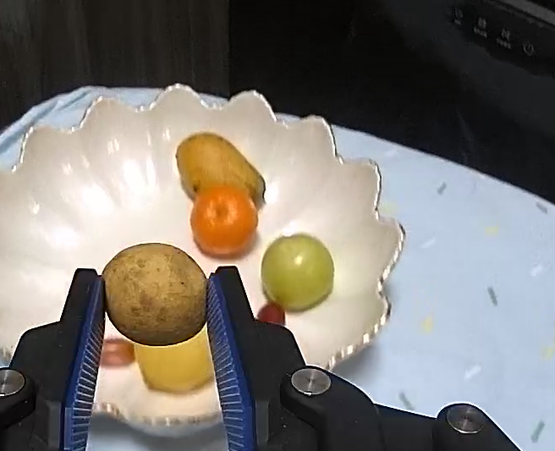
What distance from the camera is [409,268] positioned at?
38.6 cm

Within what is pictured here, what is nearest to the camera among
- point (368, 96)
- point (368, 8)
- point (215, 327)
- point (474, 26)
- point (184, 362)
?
point (215, 327)

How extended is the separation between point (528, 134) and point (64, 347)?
515 mm

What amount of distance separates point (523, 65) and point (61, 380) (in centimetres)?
50.1

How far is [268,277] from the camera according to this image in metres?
0.333

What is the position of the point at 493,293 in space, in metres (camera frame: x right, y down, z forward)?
(0.165, 0.054, 0.370)

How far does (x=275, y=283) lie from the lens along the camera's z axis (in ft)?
1.085

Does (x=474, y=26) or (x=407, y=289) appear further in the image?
(x=474, y=26)

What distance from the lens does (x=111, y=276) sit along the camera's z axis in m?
0.117

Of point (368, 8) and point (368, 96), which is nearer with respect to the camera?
point (368, 8)

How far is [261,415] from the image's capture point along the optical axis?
0.081 metres

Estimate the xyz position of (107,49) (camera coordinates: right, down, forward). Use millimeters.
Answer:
(-231, -242, 663)

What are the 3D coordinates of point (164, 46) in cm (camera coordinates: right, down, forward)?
(-16.4, -26.6, 73.4)

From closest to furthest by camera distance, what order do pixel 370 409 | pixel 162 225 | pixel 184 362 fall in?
1. pixel 370 409
2. pixel 184 362
3. pixel 162 225

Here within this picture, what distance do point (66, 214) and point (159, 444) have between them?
190 mm

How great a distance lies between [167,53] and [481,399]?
64.9cm

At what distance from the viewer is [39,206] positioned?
356 millimetres

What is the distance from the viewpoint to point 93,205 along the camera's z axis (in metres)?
0.385

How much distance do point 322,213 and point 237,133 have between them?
97 millimetres

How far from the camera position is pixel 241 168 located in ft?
1.273

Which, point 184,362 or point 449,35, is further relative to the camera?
point 449,35

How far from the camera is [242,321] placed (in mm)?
104

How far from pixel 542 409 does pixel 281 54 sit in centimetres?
56.5
